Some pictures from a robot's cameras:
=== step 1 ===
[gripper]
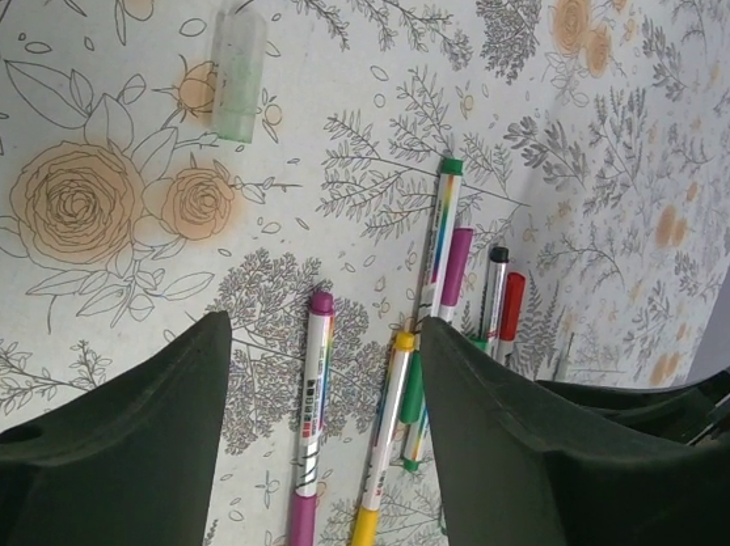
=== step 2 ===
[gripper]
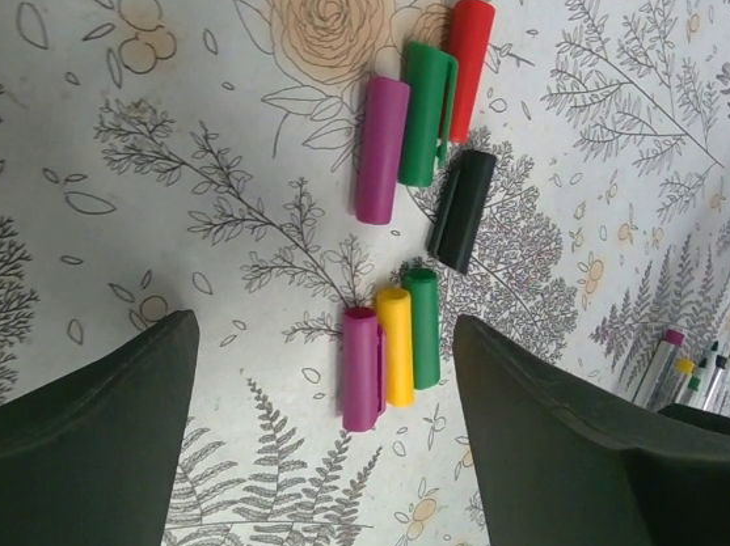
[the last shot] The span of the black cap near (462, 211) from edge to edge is 1.5 centimeters.
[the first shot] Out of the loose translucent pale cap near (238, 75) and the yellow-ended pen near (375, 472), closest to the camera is the loose translucent pale cap.
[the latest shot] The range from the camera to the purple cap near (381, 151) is 16.0 centimeters.
